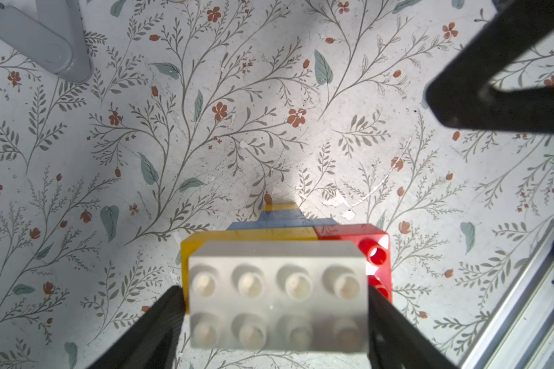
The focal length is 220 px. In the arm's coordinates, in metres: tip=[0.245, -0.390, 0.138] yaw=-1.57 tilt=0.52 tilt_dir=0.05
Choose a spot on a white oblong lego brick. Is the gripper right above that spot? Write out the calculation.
White oblong lego brick: pixel (342, 284)
Going straight down, the gripper lands at: (270, 296)
Error right in the image: about 0.025 m
Error up in the image: about 0.014 m
Image right, in the arm's axes = (cos(yaw), sin(yaw)) = (cos(-1.57), sin(-1.57)) = (0.001, -1.000)
Image up, in the arm's axes = (-sin(yaw), cos(yaw)) = (1.000, 0.001)
Move = error right * image right + error up * image up = 0.025 * (0.001, -1.000) + 0.014 * (1.000, 0.001) = (0.014, -0.025) m
Target = tip + move = (0.245, -0.390) + (0.014, -0.025) = (0.259, -0.415) m
Length of the move = sqrt(0.014^2 + (-0.025)^2) = 0.029 m
Lined up (within 0.02 m)? 0.029 >= 0.02, so no
